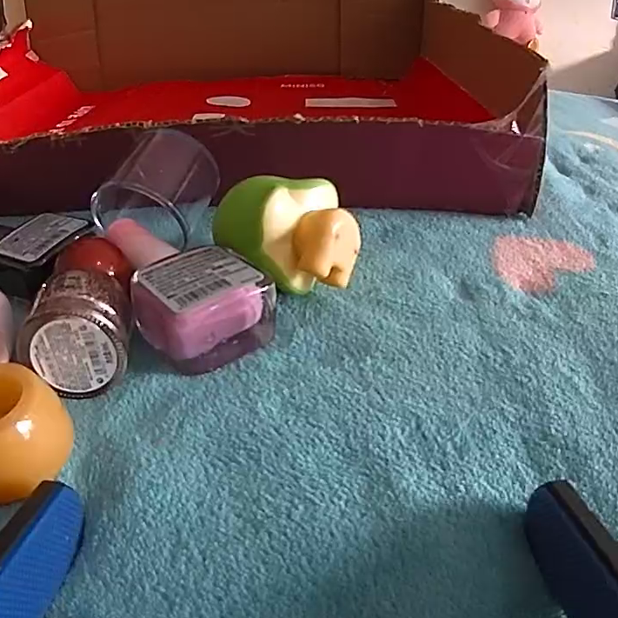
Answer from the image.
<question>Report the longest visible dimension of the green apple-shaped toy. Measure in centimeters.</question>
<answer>4.7 cm</answer>
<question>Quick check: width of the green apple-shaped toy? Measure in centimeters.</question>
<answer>3.4 cm</answer>
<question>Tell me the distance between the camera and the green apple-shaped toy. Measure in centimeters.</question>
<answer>15.6 cm</answer>
